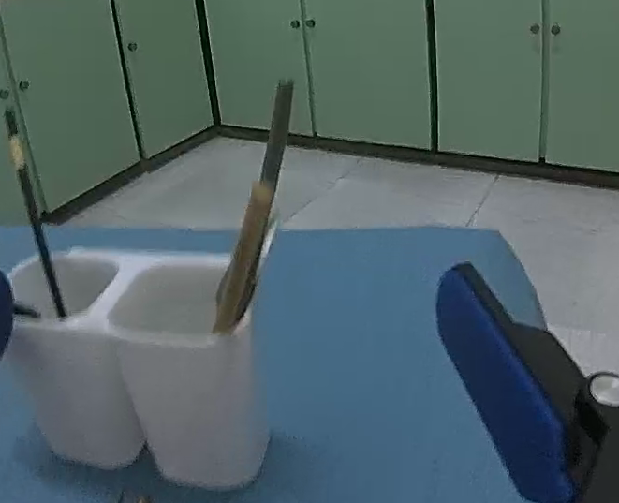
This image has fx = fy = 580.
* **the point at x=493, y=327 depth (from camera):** 11 cm
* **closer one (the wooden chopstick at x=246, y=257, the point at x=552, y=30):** the wooden chopstick at x=246, y=257
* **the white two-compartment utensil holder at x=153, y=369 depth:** 27 cm
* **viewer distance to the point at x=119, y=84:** 183 cm
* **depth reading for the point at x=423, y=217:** 161 cm
